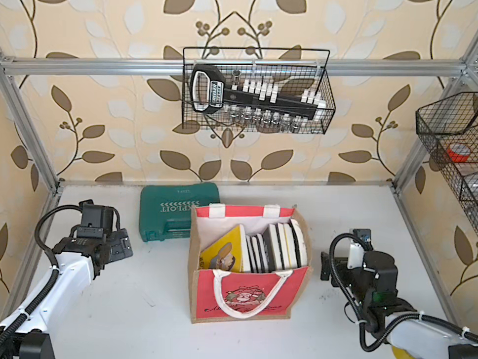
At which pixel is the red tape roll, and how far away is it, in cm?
(457, 152), 81.8 cm
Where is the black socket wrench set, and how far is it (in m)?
(251, 104), 0.866 m
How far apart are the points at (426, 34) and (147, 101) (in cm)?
71.9
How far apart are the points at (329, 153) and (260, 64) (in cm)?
40.7
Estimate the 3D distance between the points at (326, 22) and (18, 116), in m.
0.846
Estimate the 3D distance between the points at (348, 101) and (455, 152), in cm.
31.6
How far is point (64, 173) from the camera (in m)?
1.229
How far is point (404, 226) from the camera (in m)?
1.109
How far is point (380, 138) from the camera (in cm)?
111.3
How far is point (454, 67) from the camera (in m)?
0.917
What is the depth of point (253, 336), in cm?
90.0
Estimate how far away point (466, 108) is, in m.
0.949
